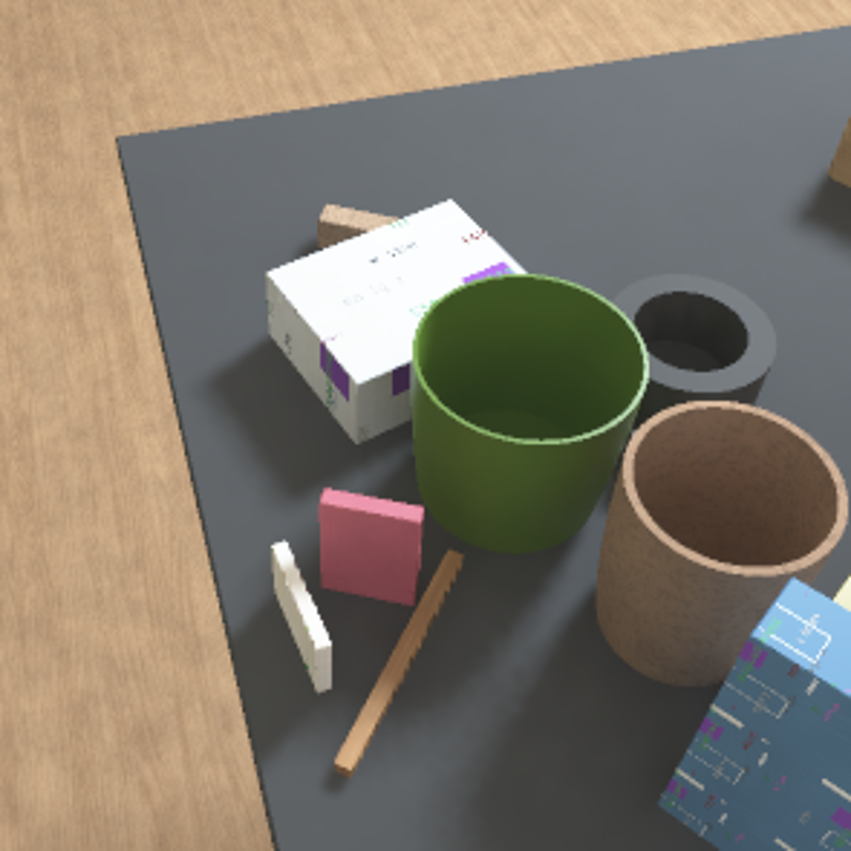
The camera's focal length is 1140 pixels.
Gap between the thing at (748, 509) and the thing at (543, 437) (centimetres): 1.4 cm
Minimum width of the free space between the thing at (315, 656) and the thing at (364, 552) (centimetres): 1.8 cm
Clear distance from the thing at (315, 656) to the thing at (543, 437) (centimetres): 9.9 cm
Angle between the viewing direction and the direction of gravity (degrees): 41°
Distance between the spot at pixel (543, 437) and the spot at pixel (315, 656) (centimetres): 24.3 cm
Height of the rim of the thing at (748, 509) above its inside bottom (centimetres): 12.6 cm
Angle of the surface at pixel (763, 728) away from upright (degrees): 0°
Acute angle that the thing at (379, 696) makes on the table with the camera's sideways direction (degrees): 66°
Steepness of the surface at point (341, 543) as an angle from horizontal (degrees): 90°
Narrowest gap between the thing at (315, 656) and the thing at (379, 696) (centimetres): 2.3 cm
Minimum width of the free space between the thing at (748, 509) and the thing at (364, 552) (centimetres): 10.0 cm
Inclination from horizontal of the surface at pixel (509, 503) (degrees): 85°
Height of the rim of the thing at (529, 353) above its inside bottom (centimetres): 11.5 cm
